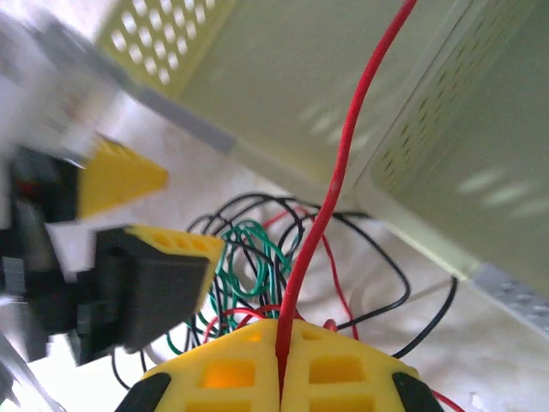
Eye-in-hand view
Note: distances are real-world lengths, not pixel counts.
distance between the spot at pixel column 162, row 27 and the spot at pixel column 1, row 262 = 214 millimeters
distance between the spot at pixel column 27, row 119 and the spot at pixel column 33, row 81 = 13 millimeters
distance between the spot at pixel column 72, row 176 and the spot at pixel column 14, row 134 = 82 millimeters
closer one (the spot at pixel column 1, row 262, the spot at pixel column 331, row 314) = the spot at pixel column 1, row 262
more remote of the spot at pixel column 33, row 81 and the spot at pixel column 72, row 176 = the spot at pixel column 72, row 176
